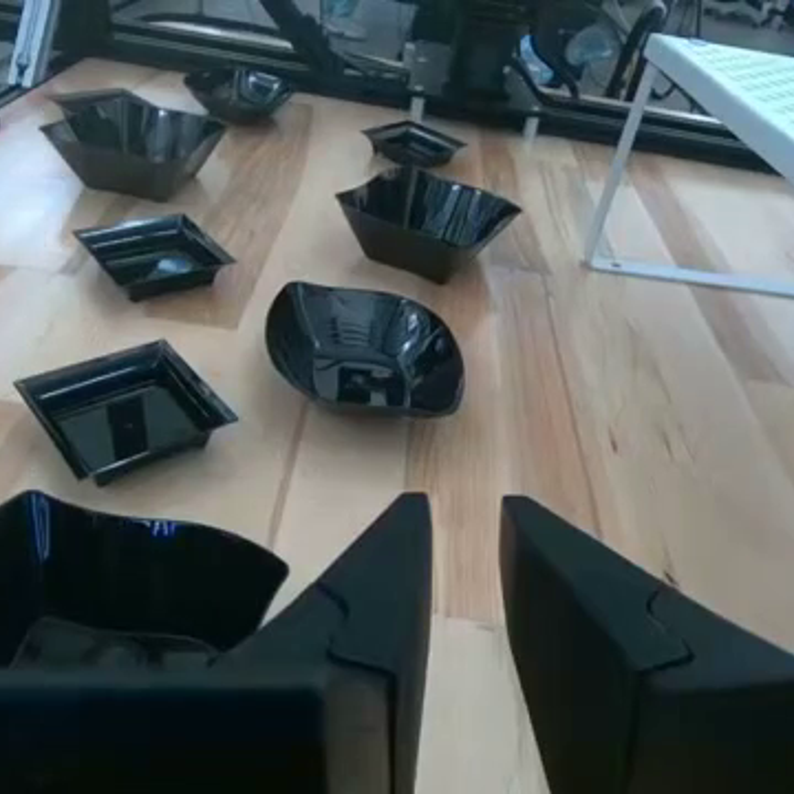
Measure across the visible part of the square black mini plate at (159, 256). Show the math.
True size ≈ 6.0 cm
Edges: (101, 267), (218, 245)
Size in pixels = sqrt((218 - 101)^2 + (267 - 245)^2) = 119 px
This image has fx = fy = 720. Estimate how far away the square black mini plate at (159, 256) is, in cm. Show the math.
Depth = focal length * true size / size in pixels = 720 * 6.0 / 119 = 36.3 cm
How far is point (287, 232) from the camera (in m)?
0.437
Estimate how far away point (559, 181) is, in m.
0.582
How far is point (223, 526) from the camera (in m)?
0.255
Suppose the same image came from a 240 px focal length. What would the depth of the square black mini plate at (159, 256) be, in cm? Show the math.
Depth = focal length * true size / size in pixels = 240 * 6.0 / 119 = 12.1 cm
